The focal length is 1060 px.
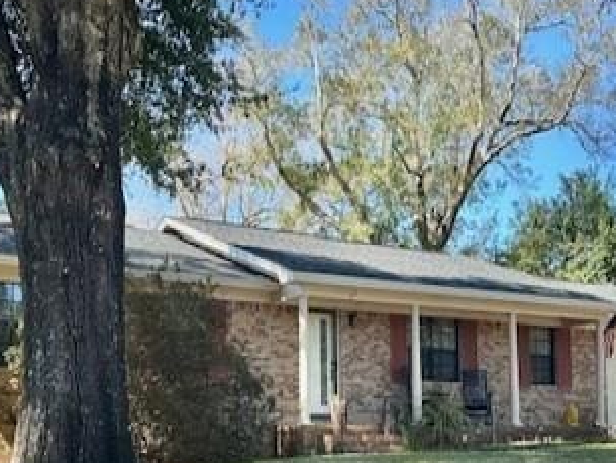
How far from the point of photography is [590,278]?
29426 millimetres

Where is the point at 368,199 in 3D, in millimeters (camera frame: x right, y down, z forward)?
(1822, -971, 31753)

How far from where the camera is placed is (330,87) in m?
31.0

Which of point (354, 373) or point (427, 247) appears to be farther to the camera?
point (427, 247)

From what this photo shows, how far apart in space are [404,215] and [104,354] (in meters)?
25.2

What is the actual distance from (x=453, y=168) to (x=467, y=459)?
1943cm

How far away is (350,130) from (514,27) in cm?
560

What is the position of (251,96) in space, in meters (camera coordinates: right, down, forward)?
(-0.77, -1.84, 14.42)

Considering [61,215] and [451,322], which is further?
[451,322]

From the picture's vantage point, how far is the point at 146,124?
11.7 meters

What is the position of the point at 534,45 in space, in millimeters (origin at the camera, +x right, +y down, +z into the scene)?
(6433, -5283, 29977)

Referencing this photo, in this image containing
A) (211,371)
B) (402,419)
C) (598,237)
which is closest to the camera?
(211,371)

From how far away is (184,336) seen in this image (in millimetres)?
13672

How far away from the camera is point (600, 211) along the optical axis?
30442 millimetres

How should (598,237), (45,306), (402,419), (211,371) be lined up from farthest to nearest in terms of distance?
(598,237) > (402,419) > (211,371) > (45,306)

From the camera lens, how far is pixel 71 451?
22.1 feet

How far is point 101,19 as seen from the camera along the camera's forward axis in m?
7.31

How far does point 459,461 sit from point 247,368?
3.56 m

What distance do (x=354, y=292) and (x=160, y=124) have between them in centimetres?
649

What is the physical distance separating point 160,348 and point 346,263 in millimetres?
6221

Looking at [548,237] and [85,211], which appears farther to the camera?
[548,237]

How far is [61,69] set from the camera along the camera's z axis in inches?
282

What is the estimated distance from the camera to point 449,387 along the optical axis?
1933cm
